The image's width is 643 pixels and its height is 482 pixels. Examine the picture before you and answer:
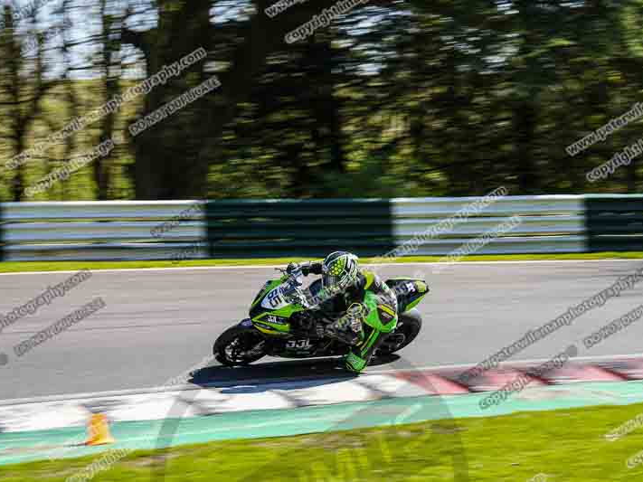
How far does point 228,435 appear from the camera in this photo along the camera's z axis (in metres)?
13.6

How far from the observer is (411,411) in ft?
36.9

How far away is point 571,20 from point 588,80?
2.57 metres

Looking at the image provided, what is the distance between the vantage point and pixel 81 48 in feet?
115

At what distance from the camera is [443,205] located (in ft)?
103

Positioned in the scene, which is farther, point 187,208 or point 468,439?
point 187,208

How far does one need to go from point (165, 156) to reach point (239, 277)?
10.2 metres

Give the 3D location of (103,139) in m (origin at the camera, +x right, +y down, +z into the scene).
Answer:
(-4.61, -2.14, 36.44)

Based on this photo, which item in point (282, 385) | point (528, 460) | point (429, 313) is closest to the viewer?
point (528, 460)

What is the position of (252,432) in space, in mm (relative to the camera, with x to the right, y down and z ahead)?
(-548, 1529, 13746)

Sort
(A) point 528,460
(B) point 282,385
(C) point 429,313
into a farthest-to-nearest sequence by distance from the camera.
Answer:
1. (C) point 429,313
2. (B) point 282,385
3. (A) point 528,460

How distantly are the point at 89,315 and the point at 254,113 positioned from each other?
1877 cm

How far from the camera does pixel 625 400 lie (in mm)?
15786

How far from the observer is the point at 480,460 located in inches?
470

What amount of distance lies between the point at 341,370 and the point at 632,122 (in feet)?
77.7

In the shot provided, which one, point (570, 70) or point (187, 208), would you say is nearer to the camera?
point (187, 208)

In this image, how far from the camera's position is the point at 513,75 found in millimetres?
37593

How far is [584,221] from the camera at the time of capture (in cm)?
3199

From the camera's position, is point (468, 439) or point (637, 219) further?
point (637, 219)

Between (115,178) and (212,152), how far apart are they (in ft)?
7.08

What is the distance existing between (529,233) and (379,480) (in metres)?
22.3

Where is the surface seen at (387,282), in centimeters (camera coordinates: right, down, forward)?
(70, 44, 1841)

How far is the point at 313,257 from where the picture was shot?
29.7 metres
